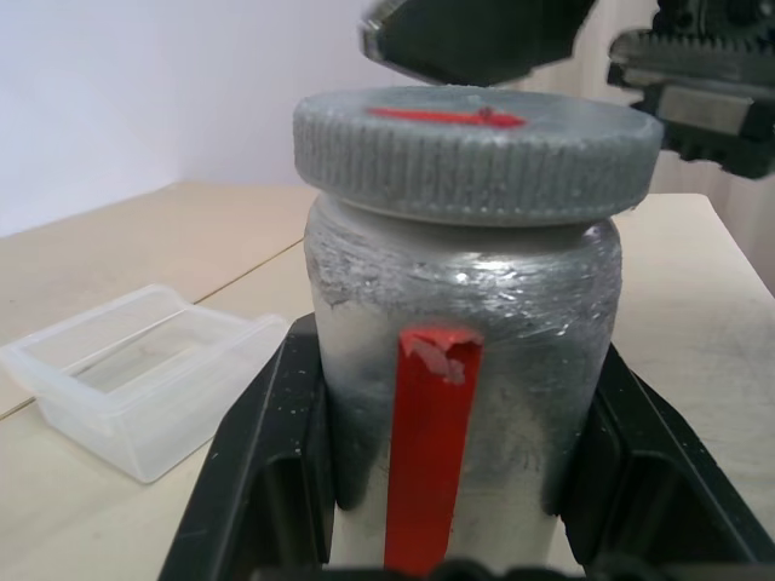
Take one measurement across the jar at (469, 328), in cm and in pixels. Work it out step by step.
Real span ~ 3.9 cm
Opposite edges: (318, 333), (612, 325)
Apparent span = sqrt((612 - 318)**2 + (333 - 325)**2) = 294 px
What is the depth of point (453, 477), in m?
0.063
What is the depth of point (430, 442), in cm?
6.0
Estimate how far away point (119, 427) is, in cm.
19.0
